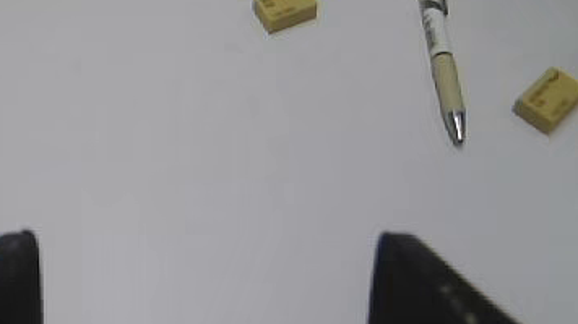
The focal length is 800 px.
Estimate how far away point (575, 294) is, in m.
0.357
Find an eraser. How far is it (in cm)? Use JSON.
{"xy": [551, 98], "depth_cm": 41.1}
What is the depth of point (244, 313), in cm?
35.2
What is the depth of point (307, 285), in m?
0.360
